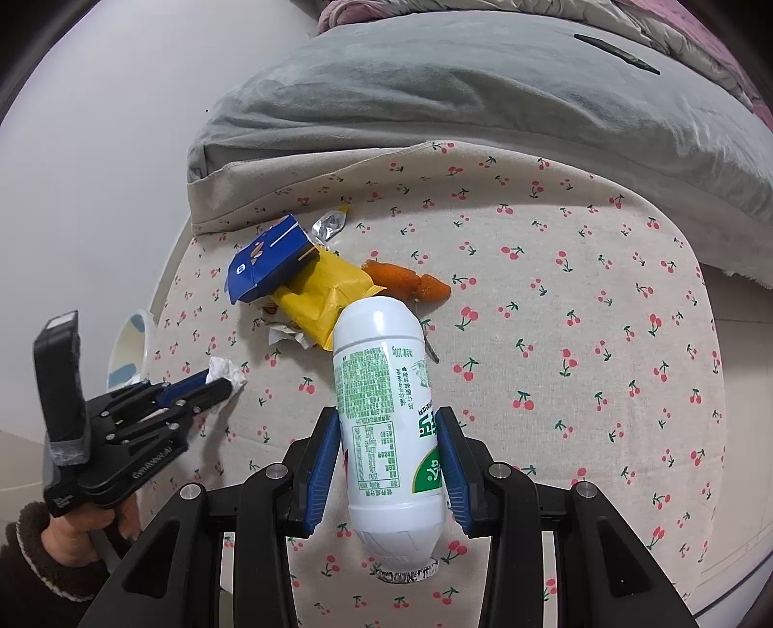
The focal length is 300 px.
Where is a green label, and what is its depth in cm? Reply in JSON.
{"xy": [386, 420], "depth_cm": 9.5}
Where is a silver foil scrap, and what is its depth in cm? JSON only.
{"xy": [328, 224], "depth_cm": 25.8}
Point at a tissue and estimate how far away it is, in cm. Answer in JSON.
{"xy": [224, 369], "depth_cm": 21.6}
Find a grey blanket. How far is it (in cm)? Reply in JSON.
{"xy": [435, 97], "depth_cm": 17.8}
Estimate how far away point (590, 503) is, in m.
0.053
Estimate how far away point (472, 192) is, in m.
0.232
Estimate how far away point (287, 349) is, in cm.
22.6
